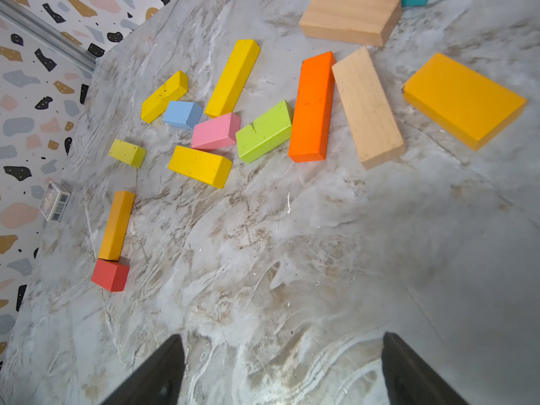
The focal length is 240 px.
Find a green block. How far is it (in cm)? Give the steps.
Pixel: (266, 133)
Edge pixels: (238, 152), (291, 116)
Apparent span = √((291 - 238)² + (152 - 116)²) = 64 px
Actual span ≈ 6.0 cm
Depth = focal length · actual span / apparent span = 240 · 6.0 / 64 = 22.5 cm
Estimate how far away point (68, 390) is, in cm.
31.5
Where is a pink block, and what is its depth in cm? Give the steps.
Pixel: (214, 131)
Edge pixels: (211, 119), (220, 147)
Apparent span = √((220 - 211)² + (147 - 119)²) = 29 px
Actual span ≈ 3.2 cm
Depth = focal length · actual span / apparent span = 240 · 3.2 / 29 = 26.5 cm
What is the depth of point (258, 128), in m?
0.226
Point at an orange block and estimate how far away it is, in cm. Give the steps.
Pixel: (311, 112)
Edge pixels: (306, 161), (319, 55)
Apparent span = √((319 - 306)² + (161 - 55)²) = 107 px
Actual span ≈ 9.1 cm
Depth = focal length · actual span / apparent span = 240 · 9.1 / 107 = 20.4 cm
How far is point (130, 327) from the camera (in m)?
0.278
